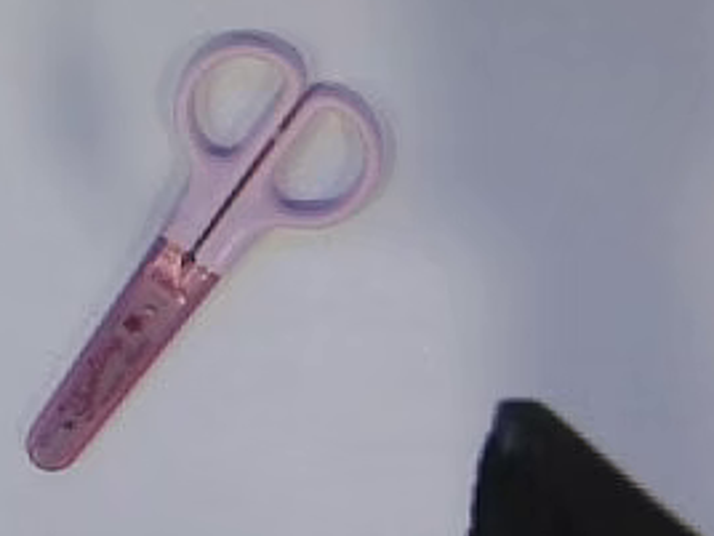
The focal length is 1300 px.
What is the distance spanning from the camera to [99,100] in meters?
0.319

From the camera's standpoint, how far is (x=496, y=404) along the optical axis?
1.093ft

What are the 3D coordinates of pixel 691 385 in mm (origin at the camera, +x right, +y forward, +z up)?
(79, 331, -28)

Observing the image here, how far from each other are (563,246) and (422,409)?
53 mm

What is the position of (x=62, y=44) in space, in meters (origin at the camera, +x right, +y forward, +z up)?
(-0.073, 0.316, 0.055)

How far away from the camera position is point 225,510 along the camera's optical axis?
1.121ft

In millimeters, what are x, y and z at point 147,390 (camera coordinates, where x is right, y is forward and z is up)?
(-54, 335, -32)

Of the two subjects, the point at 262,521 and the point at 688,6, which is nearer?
the point at 688,6

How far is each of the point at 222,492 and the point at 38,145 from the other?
10.1cm

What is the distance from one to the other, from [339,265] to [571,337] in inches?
2.30

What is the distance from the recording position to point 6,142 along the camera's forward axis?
0.322 meters

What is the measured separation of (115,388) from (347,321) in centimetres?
6.1

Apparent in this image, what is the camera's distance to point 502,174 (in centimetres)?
32.1

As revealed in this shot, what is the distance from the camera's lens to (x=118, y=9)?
1.031ft

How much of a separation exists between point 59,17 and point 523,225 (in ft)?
0.409

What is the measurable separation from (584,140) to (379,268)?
0.189ft

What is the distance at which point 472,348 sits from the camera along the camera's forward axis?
331 millimetres

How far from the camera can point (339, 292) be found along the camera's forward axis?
1.078ft

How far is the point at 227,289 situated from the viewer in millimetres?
329
